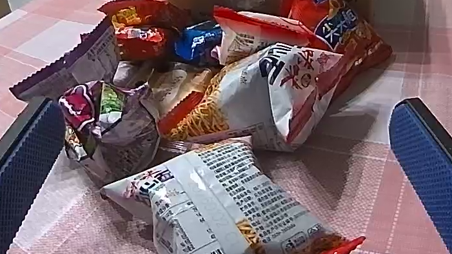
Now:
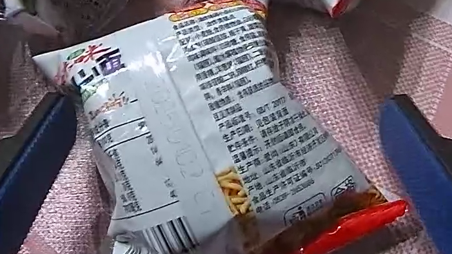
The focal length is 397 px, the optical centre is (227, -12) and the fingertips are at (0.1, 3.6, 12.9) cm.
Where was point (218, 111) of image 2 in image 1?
[231, 191]
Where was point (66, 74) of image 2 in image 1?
[135, 187]
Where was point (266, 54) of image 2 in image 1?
[254, 162]
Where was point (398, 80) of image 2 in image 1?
[346, 183]
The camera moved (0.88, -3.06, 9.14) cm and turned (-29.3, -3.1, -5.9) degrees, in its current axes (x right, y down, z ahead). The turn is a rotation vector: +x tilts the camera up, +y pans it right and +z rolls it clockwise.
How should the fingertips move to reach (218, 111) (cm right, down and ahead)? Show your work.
Match in image 1: (231, 191)
Lens distortion: too large to triangulate
Depth by eye ≈ 9.9 cm
Right of the camera = (x − centre x) × depth / focal length = (218 − 227) × 9.9 / 397 = -0.2 cm
Down from the camera = (y − centre y) × depth / focal length = (111 − (-12)) × 9.9 / 397 = 3.1 cm
Offset = (right, down, depth) − fingertips = (-0.2, 3.1, 9.9) − (0.1, 3.6, 12.9) = (-0.3, -0.5, -3.0) cm
If I closed now, would that point be between the fingertips? maybe
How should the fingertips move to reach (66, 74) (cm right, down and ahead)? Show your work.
Match in image 1: (135, 187)
Lens distortion: too large to triangulate
Depth by eye ≈ 11.0 cm
Right of the camera ≈ -4.8 cm
Down from the camera ≈ 2.6 cm
Offset = (right, down, depth) − fingertips = (-4.8, 2.6, 11.0) − (0.1, 3.6, 12.9) = (-4.9, -1.0, -1.9) cm
If I closed now, would that point be between the fingertips? maybe
